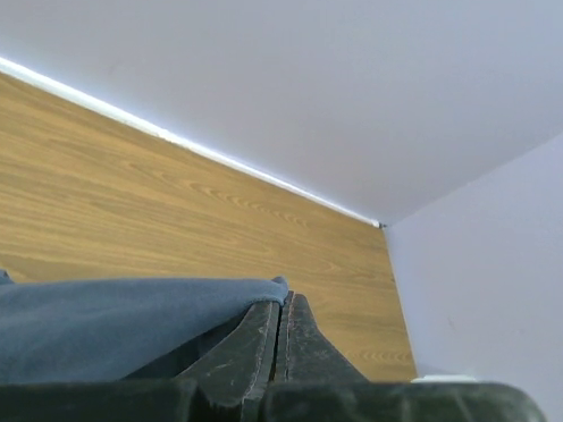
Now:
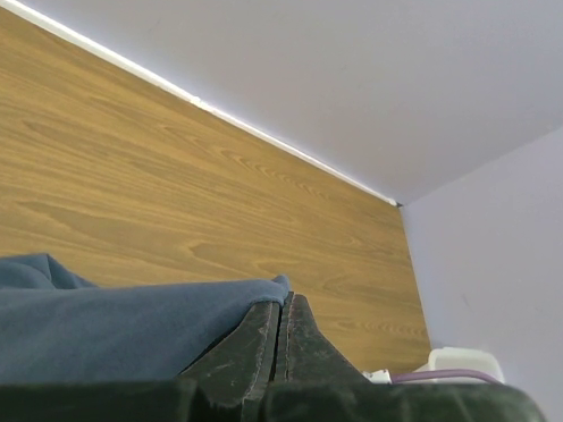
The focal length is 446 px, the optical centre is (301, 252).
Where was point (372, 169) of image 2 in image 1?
[352, 192]
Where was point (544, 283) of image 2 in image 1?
[528, 304]
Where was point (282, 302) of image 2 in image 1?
on the gripper
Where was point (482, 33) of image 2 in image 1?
[449, 58]
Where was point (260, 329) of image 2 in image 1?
on the gripper
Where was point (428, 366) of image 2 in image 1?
hidden
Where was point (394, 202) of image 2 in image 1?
[377, 223]
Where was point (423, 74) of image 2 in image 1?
[393, 99]
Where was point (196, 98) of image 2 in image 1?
[164, 131]
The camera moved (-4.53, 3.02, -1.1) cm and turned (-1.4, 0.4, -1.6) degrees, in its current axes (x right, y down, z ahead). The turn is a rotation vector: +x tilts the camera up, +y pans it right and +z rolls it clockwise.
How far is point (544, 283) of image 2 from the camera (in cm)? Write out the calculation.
Same point in image 1: (528, 304)
Lens distortion: small
With the camera's turn undone = (528, 304) rotated by (1.4, -0.4, 1.6) degrees = (522, 299)
Disparity in x = 522 − 544 = -22 px
Pixels from centre = 522 − 301 = 221 px
Depth = (focal length × move right − pixels from centre × move ahead) / disparity = (446 × (-4.53) − 221 × (-1.1)) / (-22) = (-2020.38 − (-243.1)) / (-22) = -1777.28 / (-22) = 80.8 cm
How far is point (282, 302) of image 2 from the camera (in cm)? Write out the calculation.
Same point in image 1: it moves with the camera, so can't triangulate
Estimated depth ≈ 13.1 cm
